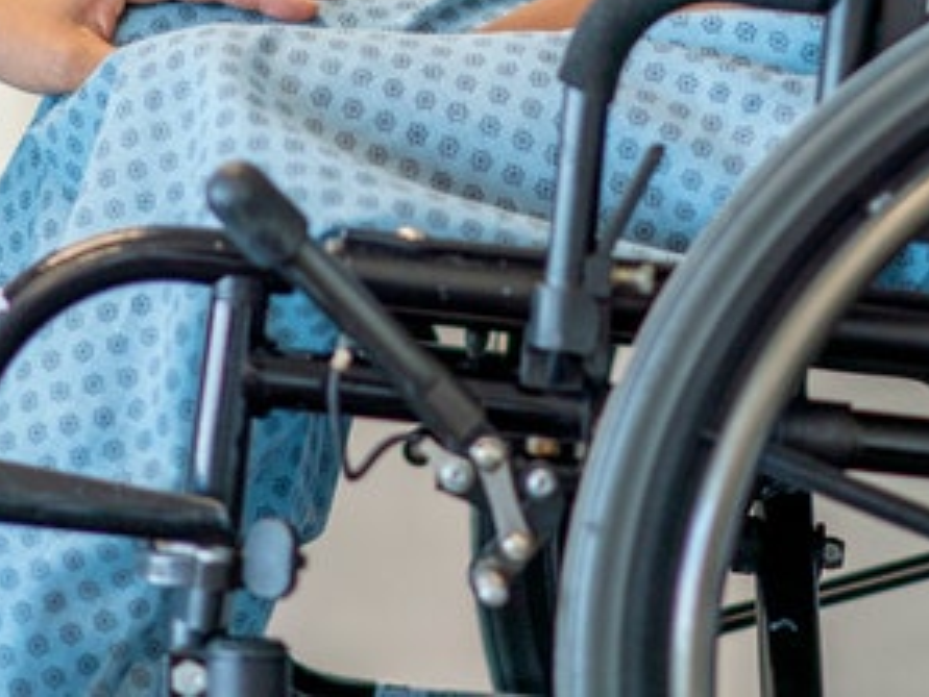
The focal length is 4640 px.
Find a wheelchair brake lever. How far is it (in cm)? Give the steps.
Pixel: (342, 301)
Opposite edges: (214, 173), (480, 439)
Size in pixels = sqrt((480 - 214)^2 + (439 - 173)^2) = 376 px
True size ≈ 17.0 cm
Depth = focal length * true size / size in pixels = 4640 * 17.0 / 376 = 209.8 cm
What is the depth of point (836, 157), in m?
2.078
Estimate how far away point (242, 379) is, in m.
2.161
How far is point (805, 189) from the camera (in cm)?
207.7
